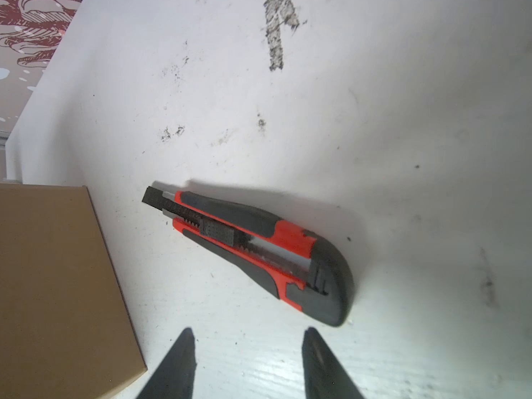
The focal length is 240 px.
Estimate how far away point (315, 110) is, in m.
0.14
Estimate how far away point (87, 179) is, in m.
0.33
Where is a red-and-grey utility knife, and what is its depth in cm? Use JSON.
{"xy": [252, 251], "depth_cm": 15.6}
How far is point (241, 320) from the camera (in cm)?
16.7
